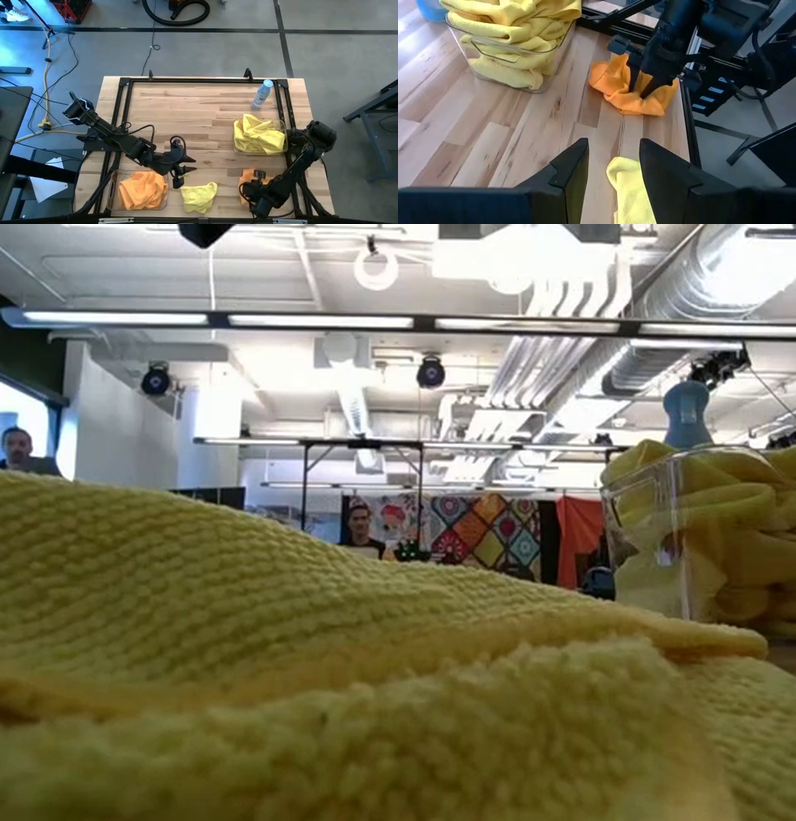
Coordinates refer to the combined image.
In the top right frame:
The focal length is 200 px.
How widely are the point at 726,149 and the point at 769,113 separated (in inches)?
33.64

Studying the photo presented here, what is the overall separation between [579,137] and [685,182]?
0.296m

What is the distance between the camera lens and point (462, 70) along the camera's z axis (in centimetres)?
37.6

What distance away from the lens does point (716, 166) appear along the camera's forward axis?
4.800 feet

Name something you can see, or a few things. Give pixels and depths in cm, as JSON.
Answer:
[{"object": "table", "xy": [600, 134], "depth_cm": 36.5}, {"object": "orange towel", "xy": [629, 98], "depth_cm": 40.1}]

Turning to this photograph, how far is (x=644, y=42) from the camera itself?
56.5 centimetres

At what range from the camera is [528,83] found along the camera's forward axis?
36.3 centimetres

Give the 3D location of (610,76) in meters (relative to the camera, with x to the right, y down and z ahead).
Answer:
(0.025, -0.076, 0.417)

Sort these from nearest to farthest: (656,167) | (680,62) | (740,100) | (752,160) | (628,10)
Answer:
1. (656,167)
2. (680,62)
3. (628,10)
4. (752,160)
5. (740,100)

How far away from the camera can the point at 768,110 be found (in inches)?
80.11

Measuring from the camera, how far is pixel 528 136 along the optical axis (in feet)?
1.087

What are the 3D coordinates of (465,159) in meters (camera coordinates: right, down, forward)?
(-0.191, 0.066, 0.287)

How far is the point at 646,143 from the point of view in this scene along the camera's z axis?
0.324 ft

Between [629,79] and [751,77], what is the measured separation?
434 millimetres

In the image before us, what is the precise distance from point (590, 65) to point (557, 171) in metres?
0.421

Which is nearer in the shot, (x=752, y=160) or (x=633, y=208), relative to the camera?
(x=633, y=208)

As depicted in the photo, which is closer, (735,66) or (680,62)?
(680,62)

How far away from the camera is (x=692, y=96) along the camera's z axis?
0.671 metres
